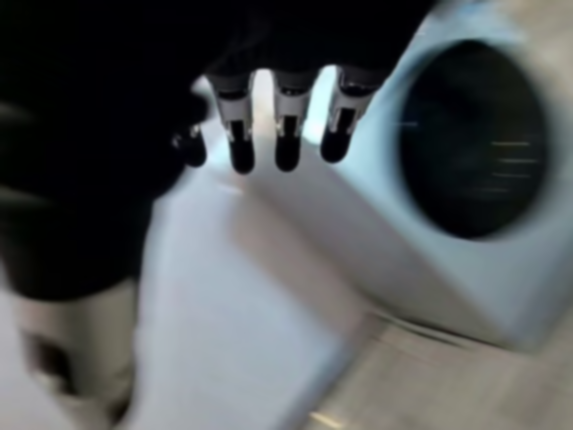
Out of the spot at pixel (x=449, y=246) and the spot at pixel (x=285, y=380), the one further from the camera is the spot at pixel (x=285, y=380).
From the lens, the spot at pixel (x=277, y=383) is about 99.0 centimetres away.
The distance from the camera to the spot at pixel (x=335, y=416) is 98.8 centimetres.
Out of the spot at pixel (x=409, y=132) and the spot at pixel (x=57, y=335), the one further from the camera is the spot at pixel (x=409, y=132).
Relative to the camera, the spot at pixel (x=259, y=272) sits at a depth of 100.3 centimetres.
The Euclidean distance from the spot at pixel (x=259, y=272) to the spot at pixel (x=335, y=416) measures 50.8 centimetres.
